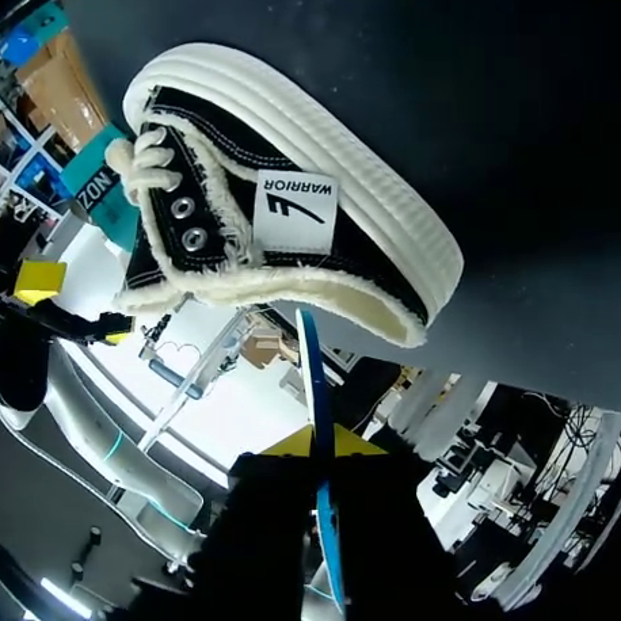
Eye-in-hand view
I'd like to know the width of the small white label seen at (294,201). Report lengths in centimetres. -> Looks like 3.4 cm.
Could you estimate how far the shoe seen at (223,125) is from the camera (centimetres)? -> Approximately 10.8 cm.
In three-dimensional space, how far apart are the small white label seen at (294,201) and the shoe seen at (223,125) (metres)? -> About 0.055 m.
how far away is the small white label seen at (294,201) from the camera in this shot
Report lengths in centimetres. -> Estimated at 11.2 cm.
